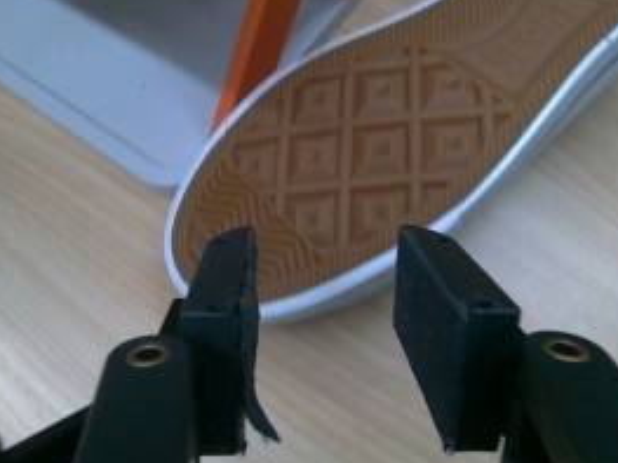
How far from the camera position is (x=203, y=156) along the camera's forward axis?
20.2 centimetres

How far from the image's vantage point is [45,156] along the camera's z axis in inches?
9.50

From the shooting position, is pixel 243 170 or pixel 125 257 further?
pixel 125 257

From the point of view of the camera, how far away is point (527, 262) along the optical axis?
227mm

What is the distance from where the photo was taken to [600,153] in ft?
0.804

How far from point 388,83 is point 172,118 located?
0.104m

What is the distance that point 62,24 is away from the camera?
0.255 m

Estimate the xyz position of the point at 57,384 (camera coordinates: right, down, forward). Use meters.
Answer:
(-0.105, 0.063, 0.207)

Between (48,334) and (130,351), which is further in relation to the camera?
(48,334)

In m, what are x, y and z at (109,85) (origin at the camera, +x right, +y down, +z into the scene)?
(-0.097, -0.070, 0.242)

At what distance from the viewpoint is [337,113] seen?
7.46 inches

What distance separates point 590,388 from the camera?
62 millimetres

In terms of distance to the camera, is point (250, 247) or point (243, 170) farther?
point (243, 170)

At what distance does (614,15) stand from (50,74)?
24.2cm

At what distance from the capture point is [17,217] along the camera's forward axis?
23.1 centimetres

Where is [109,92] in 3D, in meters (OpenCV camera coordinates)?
(-0.096, -0.067, 0.240)

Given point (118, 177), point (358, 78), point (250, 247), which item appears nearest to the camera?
point (250, 247)

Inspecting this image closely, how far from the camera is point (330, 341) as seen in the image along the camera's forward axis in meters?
0.215

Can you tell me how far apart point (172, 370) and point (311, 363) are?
151mm

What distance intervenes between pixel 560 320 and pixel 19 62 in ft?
0.920

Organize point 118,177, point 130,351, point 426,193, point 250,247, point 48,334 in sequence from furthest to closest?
point 118,177 > point 48,334 > point 426,193 > point 250,247 > point 130,351

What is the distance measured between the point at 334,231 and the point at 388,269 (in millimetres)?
22
